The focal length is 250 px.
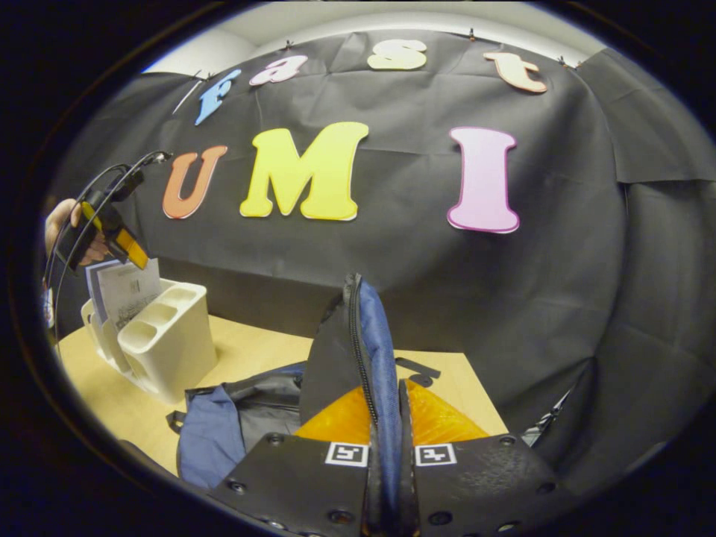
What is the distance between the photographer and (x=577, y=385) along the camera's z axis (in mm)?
413

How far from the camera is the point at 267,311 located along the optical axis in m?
0.63

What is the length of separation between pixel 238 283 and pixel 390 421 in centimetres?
64.5

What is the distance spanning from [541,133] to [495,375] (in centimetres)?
73.5

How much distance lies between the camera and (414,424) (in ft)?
0.26

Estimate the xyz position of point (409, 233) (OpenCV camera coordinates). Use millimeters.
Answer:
(109, -86, 512)

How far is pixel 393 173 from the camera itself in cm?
51.6

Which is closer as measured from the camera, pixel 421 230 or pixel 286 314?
pixel 421 230

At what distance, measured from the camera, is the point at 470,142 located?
1.428 ft

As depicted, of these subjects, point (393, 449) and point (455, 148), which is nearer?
point (393, 449)

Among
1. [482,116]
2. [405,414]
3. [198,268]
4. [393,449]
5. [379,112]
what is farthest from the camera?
[198,268]

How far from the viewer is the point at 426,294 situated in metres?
0.53

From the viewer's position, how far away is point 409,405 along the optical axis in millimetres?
99

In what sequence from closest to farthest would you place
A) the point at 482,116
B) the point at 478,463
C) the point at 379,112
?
the point at 478,463 → the point at 482,116 → the point at 379,112

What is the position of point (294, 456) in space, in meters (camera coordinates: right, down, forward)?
(-0.024, 0.067, 0.055)

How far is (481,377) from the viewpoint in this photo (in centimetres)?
54.6

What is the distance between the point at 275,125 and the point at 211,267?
0.51 meters

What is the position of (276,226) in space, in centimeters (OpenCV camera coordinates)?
(-21.1, -12.6, 60.1)

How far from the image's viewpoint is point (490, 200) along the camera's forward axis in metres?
0.43

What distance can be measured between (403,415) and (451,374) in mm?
480

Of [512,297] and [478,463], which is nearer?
[478,463]

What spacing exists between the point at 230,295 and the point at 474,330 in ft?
2.22

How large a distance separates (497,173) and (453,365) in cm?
51.5
